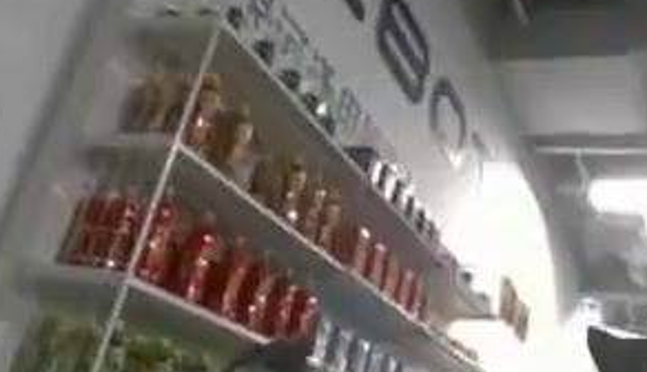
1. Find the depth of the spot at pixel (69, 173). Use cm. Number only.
188
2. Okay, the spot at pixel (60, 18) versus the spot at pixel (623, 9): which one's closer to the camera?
spot at pixel (60, 18)
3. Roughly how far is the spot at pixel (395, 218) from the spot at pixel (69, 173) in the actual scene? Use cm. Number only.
137
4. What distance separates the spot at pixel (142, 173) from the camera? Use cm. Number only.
184
